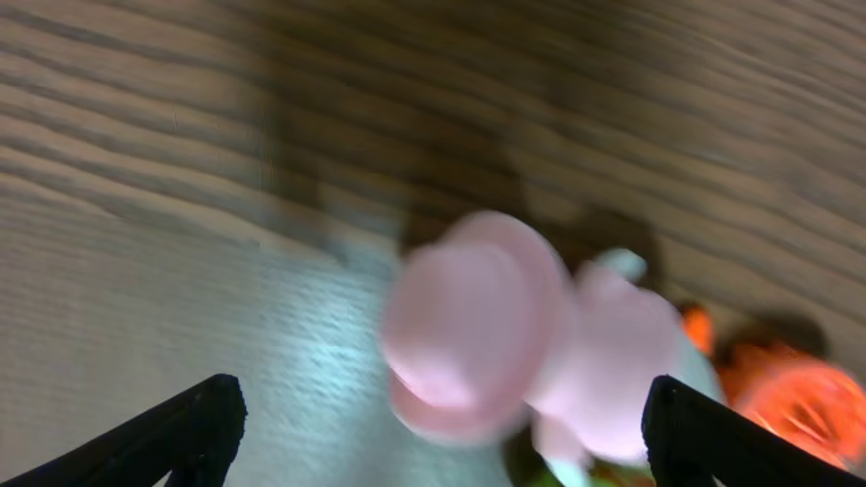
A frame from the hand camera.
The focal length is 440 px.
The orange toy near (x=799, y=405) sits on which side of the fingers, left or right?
right
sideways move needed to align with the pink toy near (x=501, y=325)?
right by 0.017 m
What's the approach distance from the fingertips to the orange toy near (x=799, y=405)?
0.044 m
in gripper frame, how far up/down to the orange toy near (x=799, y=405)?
down by 0.048 m
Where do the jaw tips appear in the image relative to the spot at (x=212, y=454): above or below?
above
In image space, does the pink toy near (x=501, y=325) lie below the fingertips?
no
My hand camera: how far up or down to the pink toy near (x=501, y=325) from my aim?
up by 0.006 m
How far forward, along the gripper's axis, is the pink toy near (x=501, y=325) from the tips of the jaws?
0.018 m
